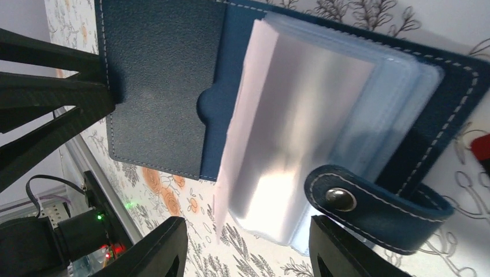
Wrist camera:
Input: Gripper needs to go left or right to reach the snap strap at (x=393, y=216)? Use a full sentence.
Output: From the hand's current position, the snap strap at (x=393, y=216) is to the right.
